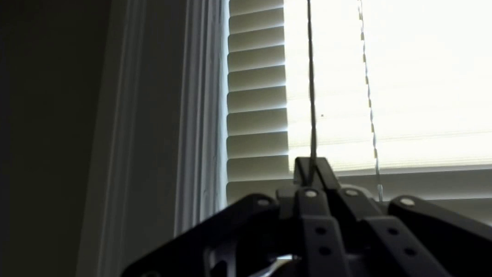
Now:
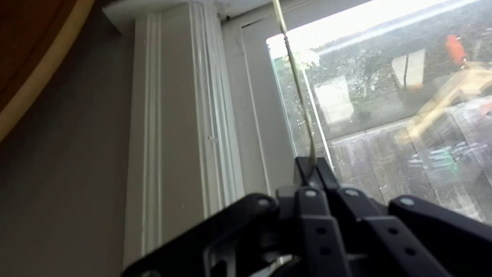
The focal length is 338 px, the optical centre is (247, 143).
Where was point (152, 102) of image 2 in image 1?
out of view
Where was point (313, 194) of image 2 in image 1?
on the gripper
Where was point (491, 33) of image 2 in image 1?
out of view
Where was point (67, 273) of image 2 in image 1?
[63, 26]
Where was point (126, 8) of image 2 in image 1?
out of view
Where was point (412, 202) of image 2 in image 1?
on the gripper
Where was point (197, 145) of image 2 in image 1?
out of view
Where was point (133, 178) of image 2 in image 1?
out of view
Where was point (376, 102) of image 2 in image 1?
out of view
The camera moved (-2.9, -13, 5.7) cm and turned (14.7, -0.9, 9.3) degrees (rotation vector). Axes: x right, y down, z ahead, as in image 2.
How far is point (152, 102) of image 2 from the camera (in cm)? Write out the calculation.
In image 1: out of view, so can't triangulate
Depth by eye ≈ 38.1 cm
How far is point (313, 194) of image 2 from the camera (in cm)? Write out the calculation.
In image 1: it moves with the camera, so can't triangulate
Depth by eye ≈ 12.7 cm
